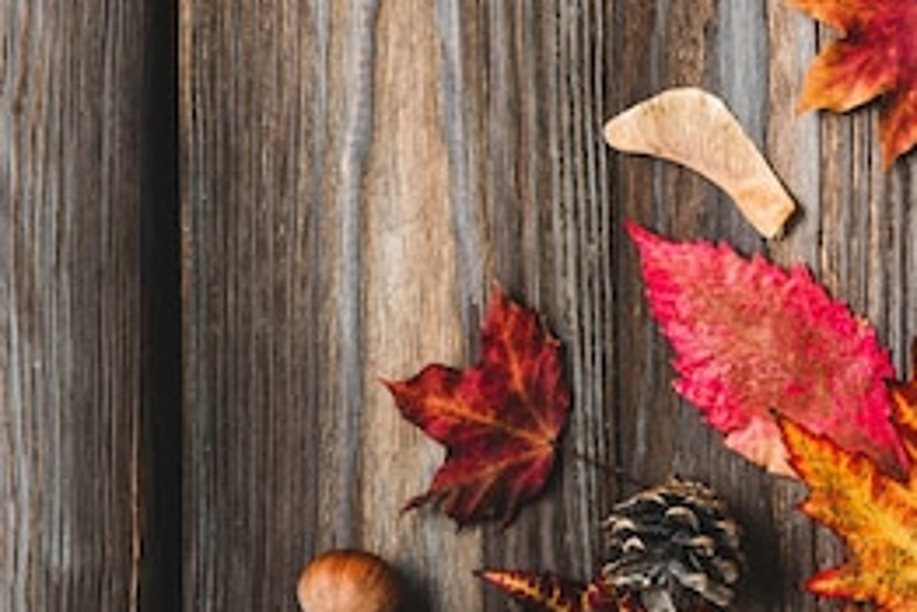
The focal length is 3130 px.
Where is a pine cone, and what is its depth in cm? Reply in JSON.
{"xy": [673, 547], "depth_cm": 64.7}
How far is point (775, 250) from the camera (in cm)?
66.4
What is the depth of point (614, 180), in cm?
67.1
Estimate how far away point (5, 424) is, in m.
0.68
